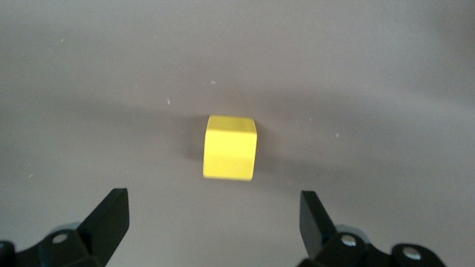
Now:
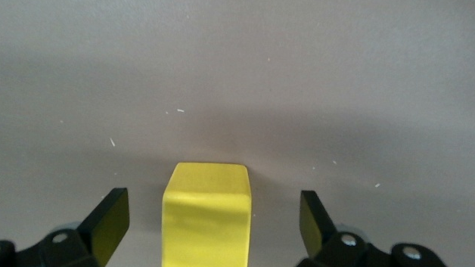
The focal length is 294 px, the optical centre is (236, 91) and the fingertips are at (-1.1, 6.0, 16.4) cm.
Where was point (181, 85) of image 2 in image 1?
[214, 66]
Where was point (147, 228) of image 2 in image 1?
[189, 156]
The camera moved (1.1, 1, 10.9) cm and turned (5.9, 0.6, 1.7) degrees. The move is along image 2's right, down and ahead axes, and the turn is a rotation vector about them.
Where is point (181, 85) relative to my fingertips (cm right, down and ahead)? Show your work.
Same point in image 1: (214, 66)
Lens distortion: small
Corrected for the turn = (214, 66) rotated by (-5.9, -0.6, -1.7) degrees = (211, 97)
Shift in x = 211 - 181 = 30 px
Pixels from centre = 211 - 236 = -25 px
Depth = (focal length * move right - pixels from centre * move ahead) / shift = (294 * 1.1 - (-25) * 10.9) / 30 = (323.4 - (-272.5)) / 30 = 595.9 / 30 = 19.9 cm
Right of the camera = (x - centre x) * depth / focal length = (181 - 236) * 19.9 / 294 = -3.7 cm
Down from the camera = (y - centre y) * depth / focal length = (85 - 91) * 19.9 / 294 = -0.4 cm
From the fingertips = (right, down, depth) - fingertips = (-3.7, -0.4, 19.9) - (-1.1, 6.0, 16.4) = (-2.6, -6.4, 3.5) cm
Is that point where the fingertips would close? no
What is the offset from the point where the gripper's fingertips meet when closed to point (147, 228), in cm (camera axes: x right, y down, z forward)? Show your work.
Same point in image 1: (189, 156)
Lens distortion: small
Corrected for the turn = (189, 156) rotated by (-5.9, -0.6, -1.7) degrees = (187, 190)
Shift in x = 187 - 147 = 40 px
Pixels from centre = 187 - 236 = -49 px
Depth = (focal length * move right - pixels from centre * move ahead) / shift = (294 * 1.1 - (-49) * 10.9) / 40 = (323.4 - (-534.1)) / 40 = 857.5 / 40 = 21.4 cm
Right of the camera = (x - centre x) * depth / focal length = (147 - 236) * 21.4 / 294 = -6.5 cm
Down from the camera = (y - centre y) * depth / focal length = (228 - 91) * 21.4 / 294 = 10.0 cm
From the fingertips = (right, down, depth) - fingertips = (-6.5, 10.0, 21.4) - (-1.1, 6.0, 16.4) = (-5.4, 4.0, 5.0) cm
Is that point where the fingertips would close? no
